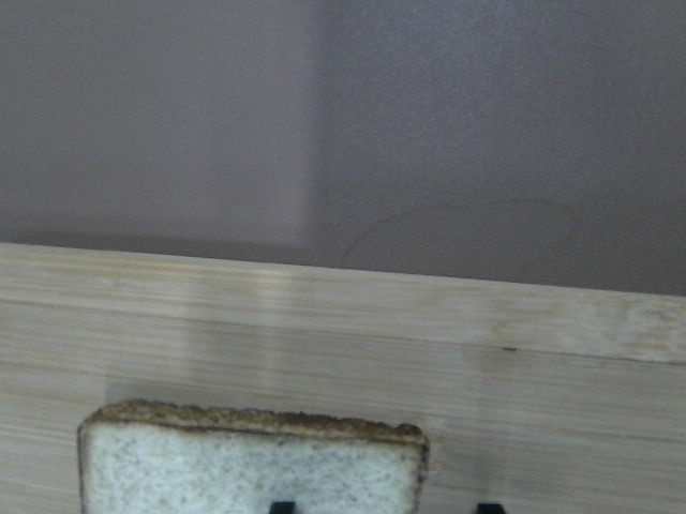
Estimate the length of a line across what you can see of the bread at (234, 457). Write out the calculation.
True span: about 10.8 cm
Edge pixels: (79, 457), (427, 457)
Span in pixels = 427 - 79 = 348 px
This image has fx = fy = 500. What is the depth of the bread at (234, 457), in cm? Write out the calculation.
Distance = focal length * true span / span in pixels = 500 * 10.8 / 348 = 15.5 cm
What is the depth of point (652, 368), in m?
0.146
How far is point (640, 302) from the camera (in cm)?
14.6
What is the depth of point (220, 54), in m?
0.180
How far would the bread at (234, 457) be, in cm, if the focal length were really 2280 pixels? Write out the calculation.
Distance = focal length * true span / span in pixels = 2280 * 10.8 / 348 = 70.8 cm
